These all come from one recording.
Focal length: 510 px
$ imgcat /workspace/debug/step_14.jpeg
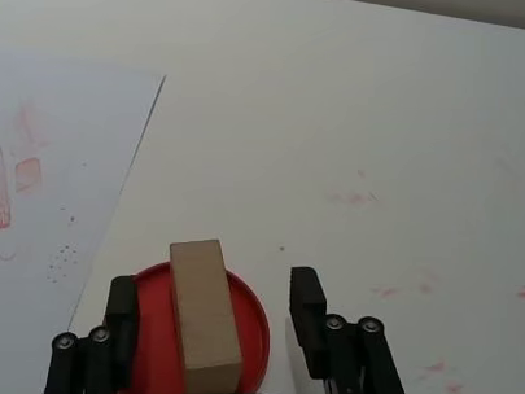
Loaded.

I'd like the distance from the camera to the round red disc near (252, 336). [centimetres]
19.4 centimetres
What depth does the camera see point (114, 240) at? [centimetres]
22.6 centimetres
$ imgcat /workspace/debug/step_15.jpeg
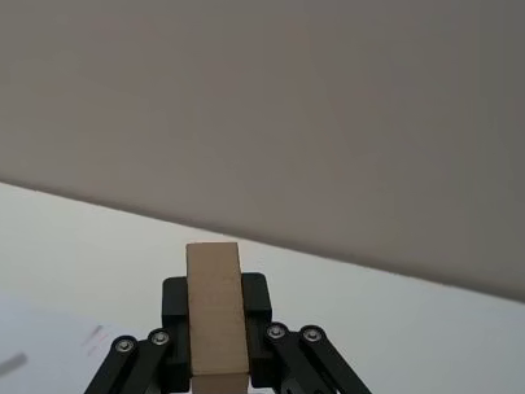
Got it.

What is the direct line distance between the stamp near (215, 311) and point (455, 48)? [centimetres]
25.7 centimetres
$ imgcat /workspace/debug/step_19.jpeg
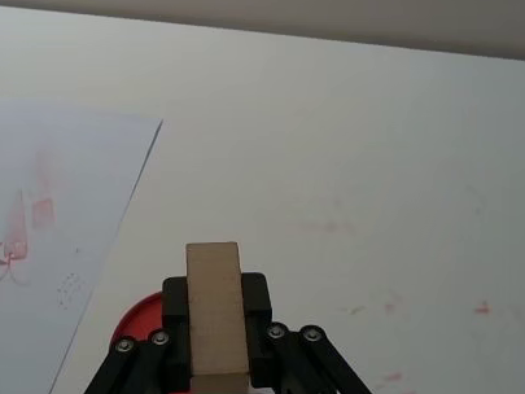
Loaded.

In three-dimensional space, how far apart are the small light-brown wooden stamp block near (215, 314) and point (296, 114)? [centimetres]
21.2 centimetres
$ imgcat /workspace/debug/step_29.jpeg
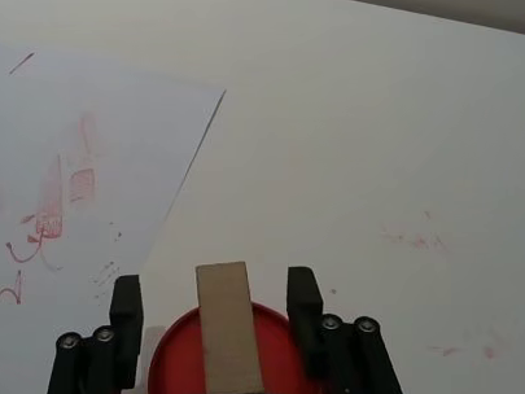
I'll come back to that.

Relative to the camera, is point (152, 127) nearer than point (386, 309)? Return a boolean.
False
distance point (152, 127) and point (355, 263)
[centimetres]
12.6 centimetres
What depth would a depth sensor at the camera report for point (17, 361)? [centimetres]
19.9 centimetres
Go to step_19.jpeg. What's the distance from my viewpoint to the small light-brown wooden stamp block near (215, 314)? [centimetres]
15.5 centimetres
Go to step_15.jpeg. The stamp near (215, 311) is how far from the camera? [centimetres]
15.5 centimetres
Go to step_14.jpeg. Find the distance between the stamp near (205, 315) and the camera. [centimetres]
15.6 centimetres
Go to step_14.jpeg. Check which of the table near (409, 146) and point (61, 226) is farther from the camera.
The table near (409, 146)
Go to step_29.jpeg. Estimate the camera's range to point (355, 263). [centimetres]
24.0 centimetres
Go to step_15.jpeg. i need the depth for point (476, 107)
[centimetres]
34.8 centimetres
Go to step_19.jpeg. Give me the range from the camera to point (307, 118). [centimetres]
34.2 centimetres
